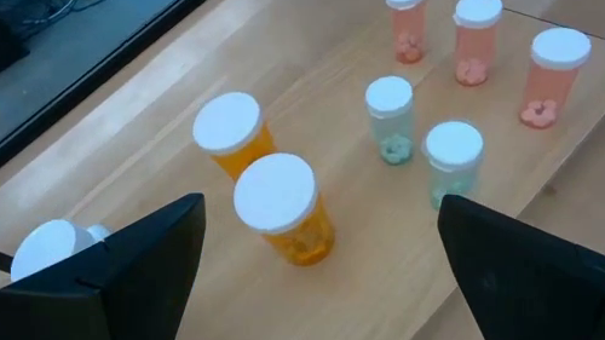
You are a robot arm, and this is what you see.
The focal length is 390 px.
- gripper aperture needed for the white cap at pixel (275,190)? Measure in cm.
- approx. 4.4 centimetres
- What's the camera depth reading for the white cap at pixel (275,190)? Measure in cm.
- approx. 20.2 centimetres
